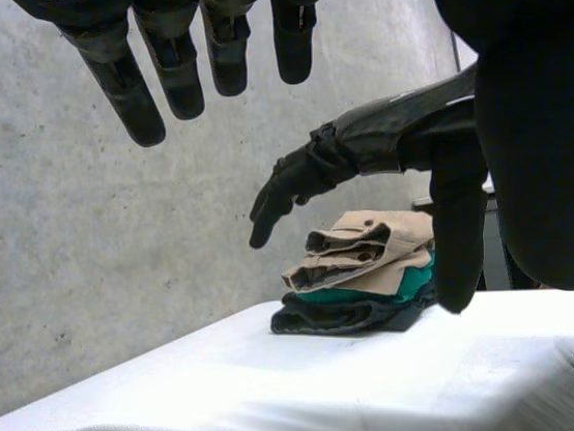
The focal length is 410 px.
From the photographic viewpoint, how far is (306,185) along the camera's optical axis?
245mm

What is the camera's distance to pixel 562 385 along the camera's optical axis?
1.075 feet

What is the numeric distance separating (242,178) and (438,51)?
1.86 meters

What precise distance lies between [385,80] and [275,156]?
2.848 ft

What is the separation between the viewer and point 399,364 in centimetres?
44.1

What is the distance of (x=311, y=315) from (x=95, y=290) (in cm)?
36.3

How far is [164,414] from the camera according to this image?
0.44 m

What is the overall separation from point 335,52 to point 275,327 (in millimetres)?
1079

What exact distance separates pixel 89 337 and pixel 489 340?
596mm

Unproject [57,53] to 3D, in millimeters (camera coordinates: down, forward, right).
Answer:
(-269, 698, -380)

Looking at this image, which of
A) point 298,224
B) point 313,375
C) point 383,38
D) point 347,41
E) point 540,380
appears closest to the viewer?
point 540,380

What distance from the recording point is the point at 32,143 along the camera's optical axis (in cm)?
64.7

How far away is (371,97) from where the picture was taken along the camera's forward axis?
1572 millimetres

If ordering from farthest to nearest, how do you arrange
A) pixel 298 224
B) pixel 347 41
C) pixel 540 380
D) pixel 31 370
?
pixel 347 41
pixel 298 224
pixel 31 370
pixel 540 380

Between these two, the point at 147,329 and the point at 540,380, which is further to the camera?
the point at 147,329

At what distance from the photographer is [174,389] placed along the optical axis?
1.679 feet

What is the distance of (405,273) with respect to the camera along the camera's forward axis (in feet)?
1.82

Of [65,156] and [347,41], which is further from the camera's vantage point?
[347,41]

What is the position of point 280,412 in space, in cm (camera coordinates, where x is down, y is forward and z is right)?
(19.2, 38.8, -0.7)

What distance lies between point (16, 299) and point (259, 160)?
60.5 cm

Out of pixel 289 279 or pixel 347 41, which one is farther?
pixel 347 41

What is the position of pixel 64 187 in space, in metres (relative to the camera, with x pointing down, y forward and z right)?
(-0.046, 0.674, -0.359)

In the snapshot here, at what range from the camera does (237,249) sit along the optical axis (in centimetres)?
93.7
